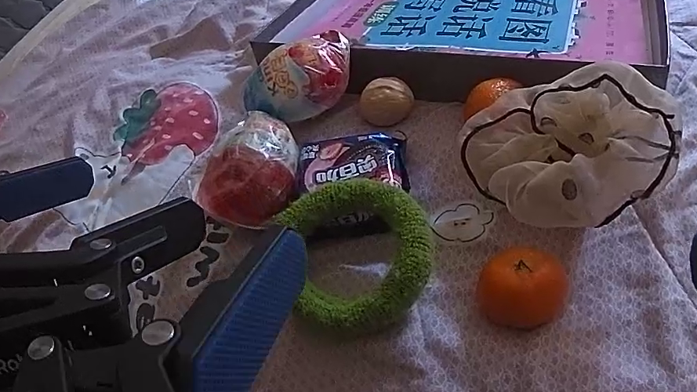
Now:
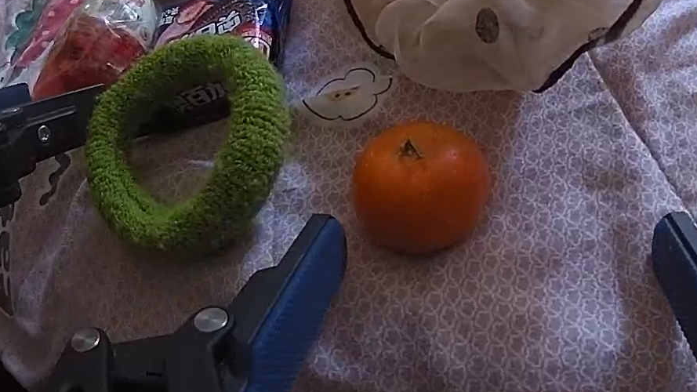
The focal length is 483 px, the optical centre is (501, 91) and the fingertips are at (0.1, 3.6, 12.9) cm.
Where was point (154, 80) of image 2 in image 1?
[325, 209]
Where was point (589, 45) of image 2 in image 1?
[631, 201]
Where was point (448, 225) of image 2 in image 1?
[544, 312]
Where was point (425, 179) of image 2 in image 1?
[532, 285]
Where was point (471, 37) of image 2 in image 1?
[558, 196]
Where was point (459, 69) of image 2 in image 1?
[548, 214]
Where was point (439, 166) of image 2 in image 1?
[540, 276]
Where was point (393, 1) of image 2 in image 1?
[504, 167]
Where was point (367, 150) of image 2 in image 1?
[488, 264]
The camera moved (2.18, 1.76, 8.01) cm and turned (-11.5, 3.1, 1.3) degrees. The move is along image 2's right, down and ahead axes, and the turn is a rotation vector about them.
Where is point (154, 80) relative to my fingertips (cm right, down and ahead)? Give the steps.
In image 1: (325, 209)
Lens distortion: too large to triangulate
Estimated depth: about 12.8 cm
Right of the camera: about -11.4 cm
Down from the camera: about -0.4 cm
Offset = (right, down, depth) - fingertips = (-11.4, -0.4, 12.8) - (0.1, 3.6, 12.9) = (-11.5, -4.0, -0.1) cm
Would the fingertips close on that exact spot? no
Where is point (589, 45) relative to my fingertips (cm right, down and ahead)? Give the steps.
In image 1: (631, 201)
Lens distortion: too large to triangulate
Estimated depth: about 12.6 cm
Right of the camera = (x - centre x) * depth / focal length = (589 - 501) * 12.6 / 483 = 2.3 cm
Down from the camera = (y - centre y) * depth / focal length = (45 - 91) * 12.6 / 483 = -1.2 cm
Offset = (right, down, depth) - fingertips = (2.3, -1.2, 12.6) - (0.1, 3.6, 12.9) = (2.2, -4.8, -0.3) cm
Would the fingertips close on that exact spot? no
